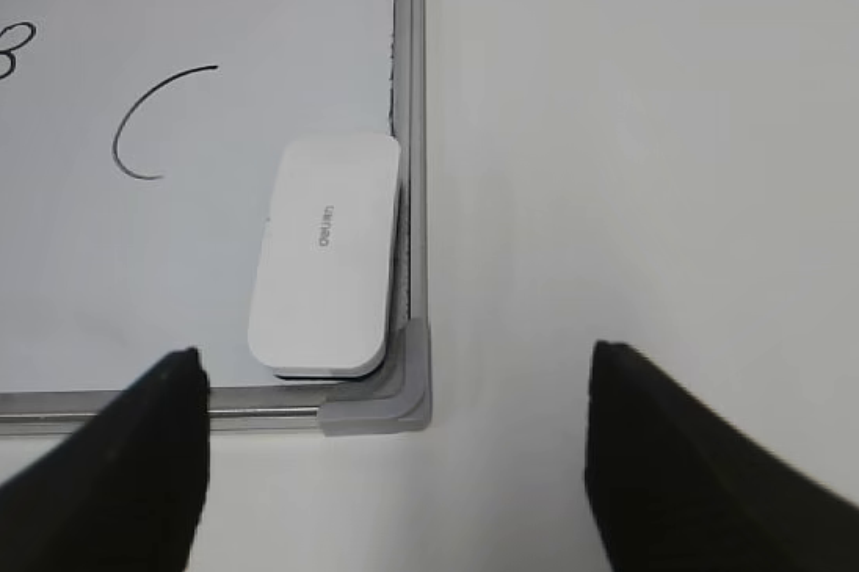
Q1. What forward advance puts the fingertips level with the grey corner cap at (392,389)?
(A) 18.1 cm (B) 26.3 cm
A1. (A) 18.1 cm

